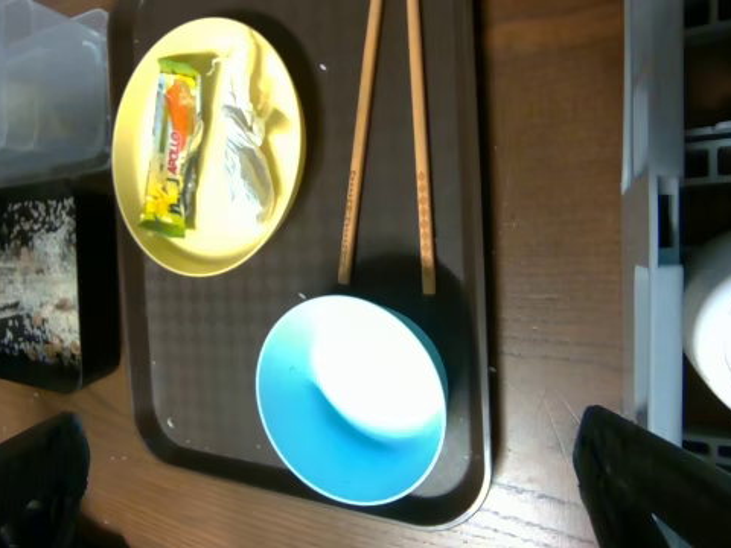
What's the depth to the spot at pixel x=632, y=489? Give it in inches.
About 3.3 in.
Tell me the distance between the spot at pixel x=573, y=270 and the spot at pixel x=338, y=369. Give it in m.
About 0.154 m.
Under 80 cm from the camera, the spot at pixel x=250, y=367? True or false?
True.
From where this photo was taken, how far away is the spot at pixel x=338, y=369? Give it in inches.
About 12.9 in.
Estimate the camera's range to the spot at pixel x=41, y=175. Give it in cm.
About 44.8 cm.
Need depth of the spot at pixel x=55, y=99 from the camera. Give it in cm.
About 37.1 cm.
